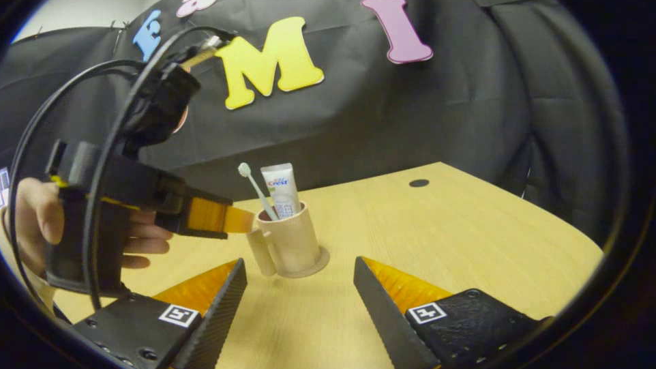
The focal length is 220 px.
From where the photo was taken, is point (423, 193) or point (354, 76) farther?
point (354, 76)

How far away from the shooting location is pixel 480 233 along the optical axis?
0.268 m

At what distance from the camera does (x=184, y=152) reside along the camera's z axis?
720mm

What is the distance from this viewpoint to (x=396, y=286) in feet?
0.360

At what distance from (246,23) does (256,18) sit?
0.045 meters

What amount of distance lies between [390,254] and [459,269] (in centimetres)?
11.0

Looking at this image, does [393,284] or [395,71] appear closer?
[393,284]

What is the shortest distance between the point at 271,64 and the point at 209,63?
276 mm

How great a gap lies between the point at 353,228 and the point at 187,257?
353 millimetres

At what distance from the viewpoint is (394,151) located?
2.130 feet

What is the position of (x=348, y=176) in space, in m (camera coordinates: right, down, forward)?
(0.067, -0.026, 0.699)

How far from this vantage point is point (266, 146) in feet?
2.234

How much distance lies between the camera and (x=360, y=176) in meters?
0.694

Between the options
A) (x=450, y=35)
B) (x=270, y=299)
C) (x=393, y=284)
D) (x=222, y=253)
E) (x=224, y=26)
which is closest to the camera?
(x=393, y=284)

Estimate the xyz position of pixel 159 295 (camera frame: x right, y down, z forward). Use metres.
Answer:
(-0.088, 0.074, 0.077)

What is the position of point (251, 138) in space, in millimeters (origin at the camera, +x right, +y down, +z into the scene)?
(-253, -173, 680)

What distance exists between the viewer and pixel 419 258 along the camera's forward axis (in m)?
0.269

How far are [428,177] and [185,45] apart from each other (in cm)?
109.3

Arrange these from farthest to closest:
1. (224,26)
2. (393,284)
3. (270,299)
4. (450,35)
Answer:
(224,26)
(450,35)
(270,299)
(393,284)

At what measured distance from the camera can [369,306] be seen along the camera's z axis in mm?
118

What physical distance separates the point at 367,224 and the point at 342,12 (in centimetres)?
72.3

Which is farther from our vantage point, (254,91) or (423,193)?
(254,91)

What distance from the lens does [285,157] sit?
2.261 feet
